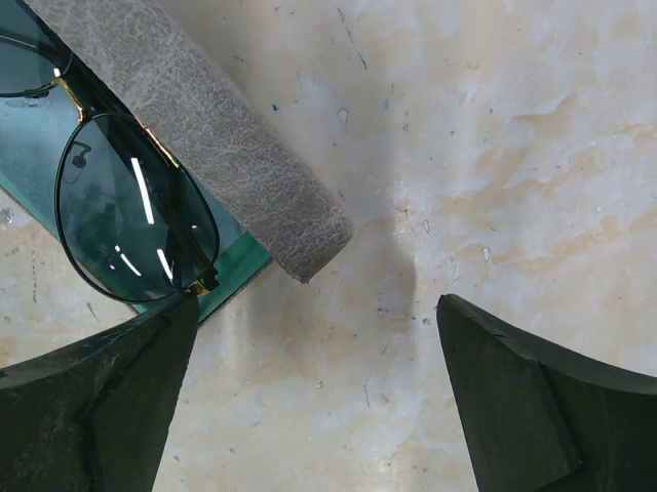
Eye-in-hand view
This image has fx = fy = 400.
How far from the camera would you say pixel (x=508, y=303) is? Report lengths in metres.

roughly 0.179 m

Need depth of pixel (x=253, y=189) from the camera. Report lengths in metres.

roughly 0.078 m

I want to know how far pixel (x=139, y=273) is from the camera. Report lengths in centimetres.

roughly 14.4 cm

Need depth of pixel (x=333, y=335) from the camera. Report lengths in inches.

roughly 6.9 in

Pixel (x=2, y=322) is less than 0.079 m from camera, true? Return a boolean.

false

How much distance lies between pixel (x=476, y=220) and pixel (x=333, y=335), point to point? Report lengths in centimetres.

roughly 7.8 cm

